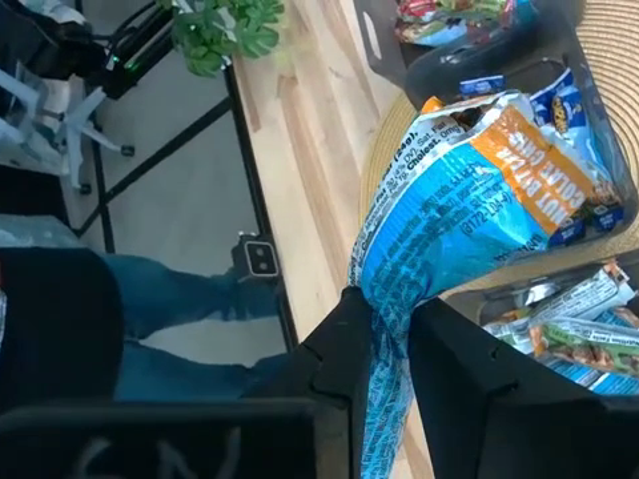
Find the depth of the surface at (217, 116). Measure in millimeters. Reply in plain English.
Looking through the camera, the surface at (217, 116) is about 1976 mm away.
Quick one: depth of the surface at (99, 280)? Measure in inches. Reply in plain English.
The depth of the surface at (99, 280) is 34 in.
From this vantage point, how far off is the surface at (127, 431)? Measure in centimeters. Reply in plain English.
The surface at (127, 431) lies at roughly 3 cm from the camera.
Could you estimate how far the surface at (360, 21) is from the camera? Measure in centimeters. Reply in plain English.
The estimated depth of the surface at (360, 21) from the camera is 43 cm.
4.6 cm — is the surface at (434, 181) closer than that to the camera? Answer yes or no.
No.
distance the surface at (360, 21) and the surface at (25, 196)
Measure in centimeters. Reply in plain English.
The estimated distance from the surface at (25, 196) to the surface at (360, 21) is 268 cm.
